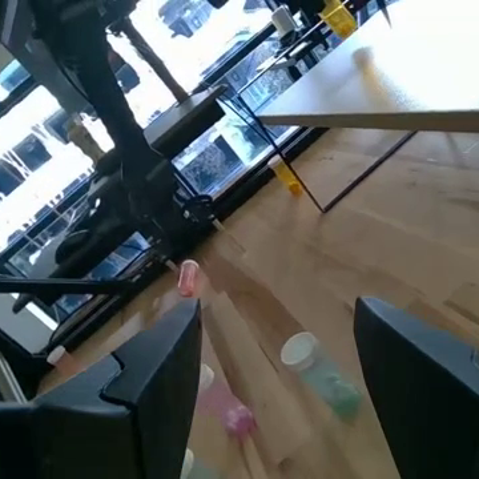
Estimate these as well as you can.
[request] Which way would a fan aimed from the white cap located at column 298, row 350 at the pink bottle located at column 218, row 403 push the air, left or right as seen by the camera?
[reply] Left.
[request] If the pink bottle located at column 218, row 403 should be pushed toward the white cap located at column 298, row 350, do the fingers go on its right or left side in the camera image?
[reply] Left.
